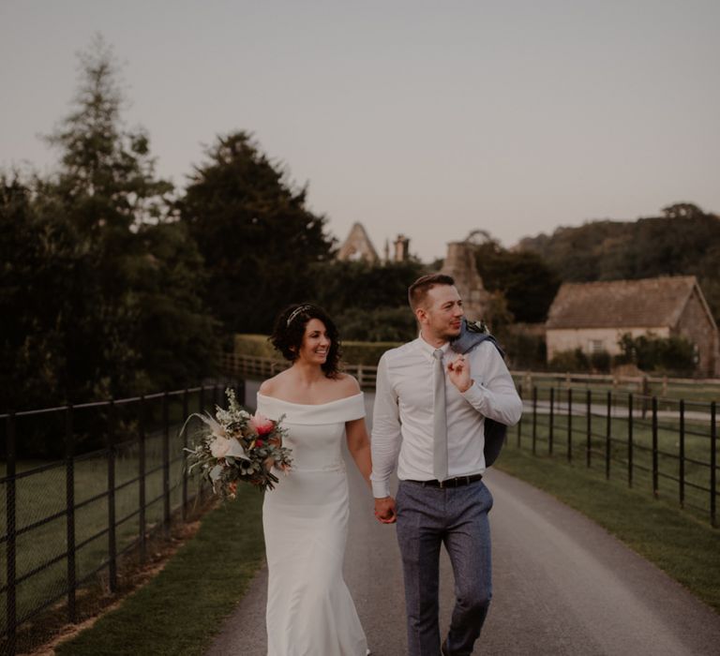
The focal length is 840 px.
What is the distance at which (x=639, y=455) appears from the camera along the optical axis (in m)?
18.1

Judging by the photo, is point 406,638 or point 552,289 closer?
point 406,638

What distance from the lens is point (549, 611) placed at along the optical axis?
20.1ft

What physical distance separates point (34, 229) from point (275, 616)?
64.8ft

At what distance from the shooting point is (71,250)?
74.0 ft

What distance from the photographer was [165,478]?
32.6 ft

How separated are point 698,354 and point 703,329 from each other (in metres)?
3.34

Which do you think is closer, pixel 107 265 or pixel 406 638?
pixel 406 638

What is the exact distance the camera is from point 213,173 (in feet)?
186

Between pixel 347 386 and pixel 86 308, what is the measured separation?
1918 cm

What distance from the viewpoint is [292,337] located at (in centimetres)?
531

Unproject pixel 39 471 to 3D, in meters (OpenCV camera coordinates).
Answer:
(-2.23, 1.00, 5.81)

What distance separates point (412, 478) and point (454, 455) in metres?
0.25

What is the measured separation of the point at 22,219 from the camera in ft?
72.9

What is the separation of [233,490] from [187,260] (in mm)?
28472

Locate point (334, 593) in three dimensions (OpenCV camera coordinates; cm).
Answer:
(-15, 150, 470)

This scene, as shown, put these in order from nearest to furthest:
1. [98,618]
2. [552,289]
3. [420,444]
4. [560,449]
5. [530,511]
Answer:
[420,444] → [98,618] → [530,511] → [560,449] → [552,289]

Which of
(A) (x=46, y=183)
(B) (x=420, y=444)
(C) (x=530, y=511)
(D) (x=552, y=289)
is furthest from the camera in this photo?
(D) (x=552, y=289)

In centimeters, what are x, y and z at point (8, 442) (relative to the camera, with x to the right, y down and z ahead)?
(-216, 71, 514)

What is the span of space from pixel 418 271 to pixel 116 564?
141 feet

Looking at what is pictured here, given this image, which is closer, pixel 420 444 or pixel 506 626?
pixel 420 444

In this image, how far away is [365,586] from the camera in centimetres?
697

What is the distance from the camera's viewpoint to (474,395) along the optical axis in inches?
166
